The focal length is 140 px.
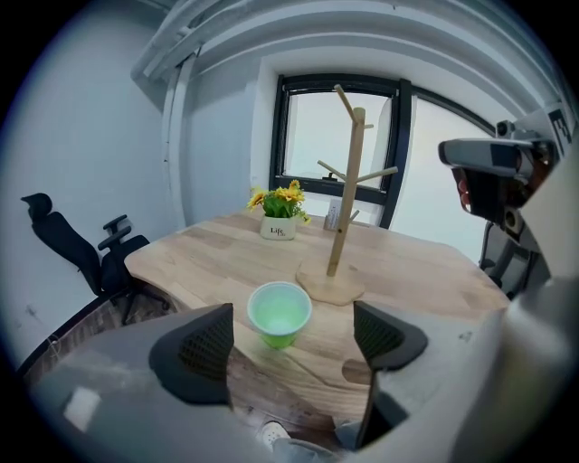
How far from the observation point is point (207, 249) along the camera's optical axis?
0.373 metres

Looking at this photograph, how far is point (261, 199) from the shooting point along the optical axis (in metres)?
0.439

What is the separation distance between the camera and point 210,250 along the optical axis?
372mm

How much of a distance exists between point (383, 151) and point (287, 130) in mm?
750

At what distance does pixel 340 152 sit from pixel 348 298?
3.330 ft

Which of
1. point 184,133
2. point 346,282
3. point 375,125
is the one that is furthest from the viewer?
point 184,133

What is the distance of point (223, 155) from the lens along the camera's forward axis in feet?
2.817

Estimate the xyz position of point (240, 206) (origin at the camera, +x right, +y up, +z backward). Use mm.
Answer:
(-377, 197, -939)

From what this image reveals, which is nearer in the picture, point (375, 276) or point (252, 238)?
point (375, 276)

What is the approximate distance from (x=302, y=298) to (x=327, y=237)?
1.236 ft

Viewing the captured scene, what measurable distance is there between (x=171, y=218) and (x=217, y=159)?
2.276 ft

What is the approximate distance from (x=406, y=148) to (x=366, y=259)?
2.736 feet

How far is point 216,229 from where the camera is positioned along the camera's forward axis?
510 mm

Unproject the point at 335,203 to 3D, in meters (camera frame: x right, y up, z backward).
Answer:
(0.183, 0.132, -0.561)

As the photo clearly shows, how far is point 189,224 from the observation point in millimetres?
1258

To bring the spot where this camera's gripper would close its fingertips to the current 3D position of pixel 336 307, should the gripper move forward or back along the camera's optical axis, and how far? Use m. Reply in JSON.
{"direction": "forward", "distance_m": 0.119}

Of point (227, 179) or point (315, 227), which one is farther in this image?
point (227, 179)

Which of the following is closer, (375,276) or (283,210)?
(375,276)

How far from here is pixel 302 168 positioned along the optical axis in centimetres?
105.1

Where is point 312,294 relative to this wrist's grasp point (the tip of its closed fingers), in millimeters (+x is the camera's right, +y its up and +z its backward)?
(31, -64, -139)

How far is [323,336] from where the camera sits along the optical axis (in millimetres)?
178

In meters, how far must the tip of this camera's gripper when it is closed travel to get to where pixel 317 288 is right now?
0.169

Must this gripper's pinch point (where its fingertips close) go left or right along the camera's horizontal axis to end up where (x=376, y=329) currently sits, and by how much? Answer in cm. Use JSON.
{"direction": "right", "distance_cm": 3.6}

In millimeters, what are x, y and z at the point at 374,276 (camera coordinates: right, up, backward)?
(215, -111, -316)

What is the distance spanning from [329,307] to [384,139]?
110.8 cm

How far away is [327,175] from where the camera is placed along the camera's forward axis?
993mm

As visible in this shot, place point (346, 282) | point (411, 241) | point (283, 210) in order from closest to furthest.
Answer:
point (346, 282)
point (283, 210)
point (411, 241)
